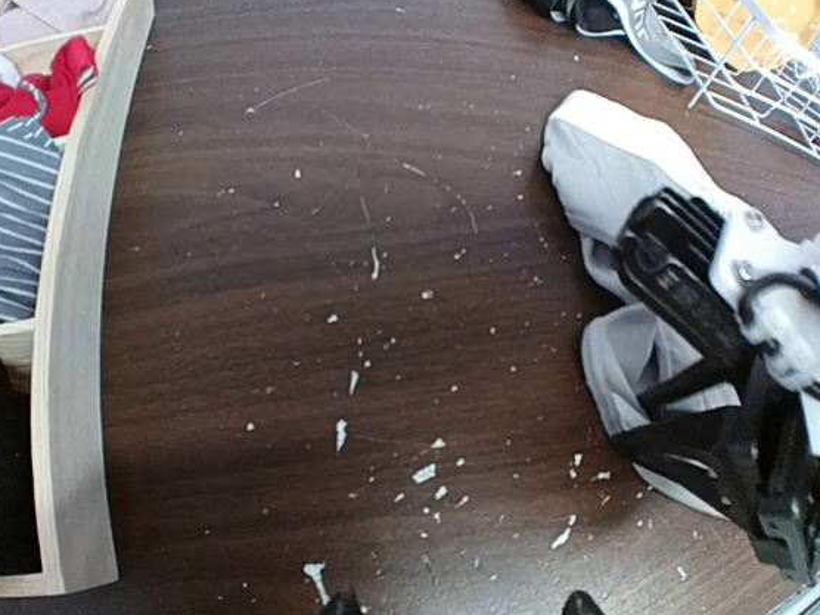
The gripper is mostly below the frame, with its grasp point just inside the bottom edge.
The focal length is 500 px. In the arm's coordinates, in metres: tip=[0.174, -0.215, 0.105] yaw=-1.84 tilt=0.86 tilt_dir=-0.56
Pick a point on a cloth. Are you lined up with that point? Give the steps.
Cloth: pixel (77, 65)
Where the gripper would land if it went straight down: (384, 583)
Error right in the picture ≈ -0.162 m
Error up in the picture ≈ 0.181 m
Picture right, in the arm's axes = (cos(yaw), sin(yaw)) = (cos(-1.84), sin(-1.84)) = (-0.266, -0.964)
Picture up, in the arm's axes = (-sin(yaw), cos(yaw)) = (0.964, -0.266)
Move = error right * picture right + error up * picture up = -0.162 * (-0.266, -0.964) + 0.181 * (0.964, -0.266) = (0.218, 0.108) m
New position = tip + move = (0.174, -0.215) + (0.218, 0.108) = (0.392, -0.107) m
Length of the move = sqrt(0.218^2 + 0.108^2) = 0.243 m
Lined up (within 0.02 m)? 0.243 >= 0.02, so no
